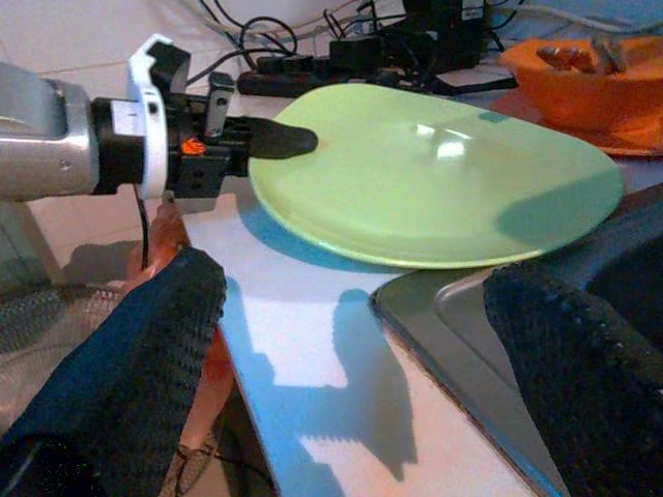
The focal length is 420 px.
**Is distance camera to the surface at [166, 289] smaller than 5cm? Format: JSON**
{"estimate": false}

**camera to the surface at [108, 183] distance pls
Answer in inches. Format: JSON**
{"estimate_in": 8.9}

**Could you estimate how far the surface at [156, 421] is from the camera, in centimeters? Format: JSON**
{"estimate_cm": 6.6}

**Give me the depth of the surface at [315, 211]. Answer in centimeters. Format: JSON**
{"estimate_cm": 24.7}

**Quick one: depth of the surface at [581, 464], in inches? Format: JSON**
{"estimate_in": 2.7}

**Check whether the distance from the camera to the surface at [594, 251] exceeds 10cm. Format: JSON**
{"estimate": true}

